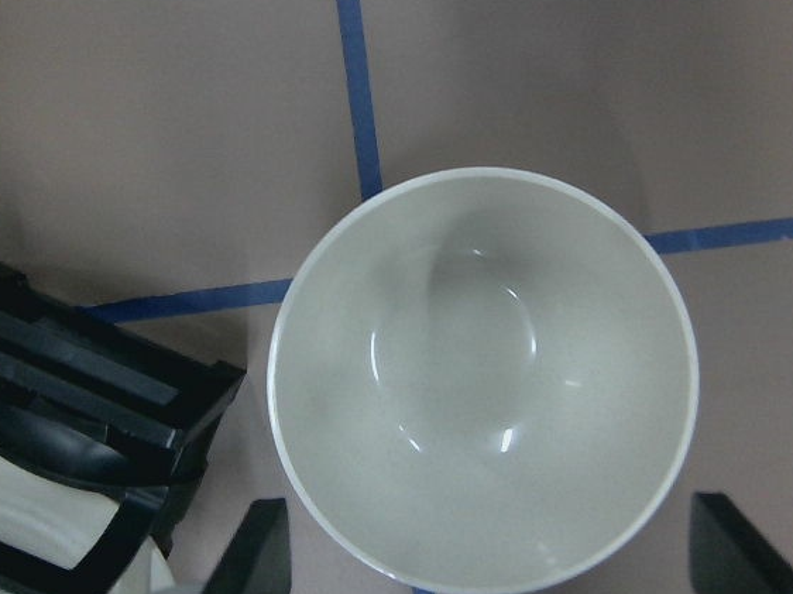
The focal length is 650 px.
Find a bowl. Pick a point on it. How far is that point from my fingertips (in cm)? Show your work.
Where the fingertips would meet: at (484, 509), depth ≈ 16.0 cm
Bowl: at (481, 367), depth ≈ 29.6 cm
Forward = object depth - fingertip depth = 29.6 - 16.0 = 13.6 cm
Right of the fingertips ≈ 0.9 cm
Down from the fingertips ≈ -1.6 cm
Distance = √(forward² + right² + down²) = √(13.6² + 0.9² + (-1.6)²) = 13.7 cm
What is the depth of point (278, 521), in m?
0.137
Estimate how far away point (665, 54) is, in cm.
29.0
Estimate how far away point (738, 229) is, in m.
0.298
